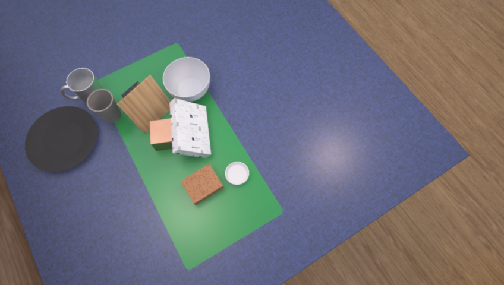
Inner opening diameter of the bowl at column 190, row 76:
13.3 centimeters
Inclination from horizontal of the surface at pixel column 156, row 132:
0°
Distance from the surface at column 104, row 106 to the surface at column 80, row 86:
9.9 centimeters
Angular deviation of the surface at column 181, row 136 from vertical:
48°
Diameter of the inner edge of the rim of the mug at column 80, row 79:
7.3 centimeters
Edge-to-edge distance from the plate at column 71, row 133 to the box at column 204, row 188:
27.8 centimeters
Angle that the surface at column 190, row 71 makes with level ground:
55°
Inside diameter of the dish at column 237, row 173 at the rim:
6.3 centimeters
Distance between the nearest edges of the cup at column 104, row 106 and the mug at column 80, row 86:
1.5 centimeters
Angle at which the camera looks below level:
68°
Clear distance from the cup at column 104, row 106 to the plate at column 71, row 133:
2.4 centimeters
